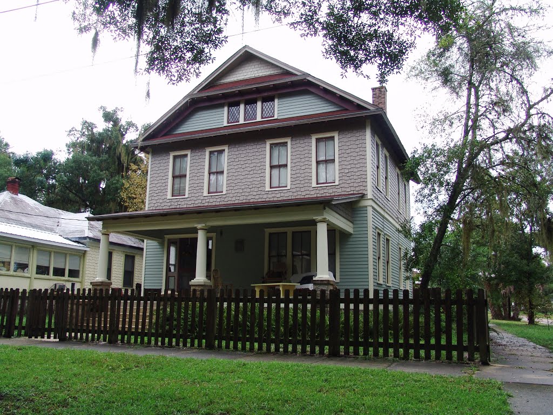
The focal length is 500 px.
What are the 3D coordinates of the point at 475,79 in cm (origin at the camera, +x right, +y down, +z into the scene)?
(663, -428, 1672)

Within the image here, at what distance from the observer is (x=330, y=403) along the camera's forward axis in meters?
4.99

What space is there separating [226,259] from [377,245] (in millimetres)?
5397

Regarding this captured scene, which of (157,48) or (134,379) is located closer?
(134,379)

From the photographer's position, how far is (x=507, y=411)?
15.3ft

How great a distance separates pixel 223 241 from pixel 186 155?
370cm

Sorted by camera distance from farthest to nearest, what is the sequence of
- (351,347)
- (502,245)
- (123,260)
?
(123,260) → (502,245) → (351,347)

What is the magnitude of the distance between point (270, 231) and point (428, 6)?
1138 centimetres

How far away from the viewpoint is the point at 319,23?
7.68m

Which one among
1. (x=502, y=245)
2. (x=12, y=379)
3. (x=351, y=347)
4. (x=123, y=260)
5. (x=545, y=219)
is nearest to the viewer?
(x=12, y=379)

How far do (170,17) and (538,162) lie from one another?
42.7 feet

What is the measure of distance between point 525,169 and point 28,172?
121ft

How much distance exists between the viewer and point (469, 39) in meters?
16.2

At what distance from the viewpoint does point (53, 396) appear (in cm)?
535

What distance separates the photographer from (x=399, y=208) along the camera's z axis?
21.4m

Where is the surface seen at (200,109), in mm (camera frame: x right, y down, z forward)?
(-2985, -3829, 19594)

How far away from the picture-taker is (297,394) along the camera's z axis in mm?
5316

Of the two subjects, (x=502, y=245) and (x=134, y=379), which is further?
(x=502, y=245)

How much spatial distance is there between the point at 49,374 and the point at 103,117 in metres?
38.2

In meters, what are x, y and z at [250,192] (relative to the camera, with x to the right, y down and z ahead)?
(-0.93, -0.53, 17.73)

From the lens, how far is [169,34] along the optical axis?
7211 millimetres

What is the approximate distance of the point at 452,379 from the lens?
6.14m

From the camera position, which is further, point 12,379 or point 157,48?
point 157,48
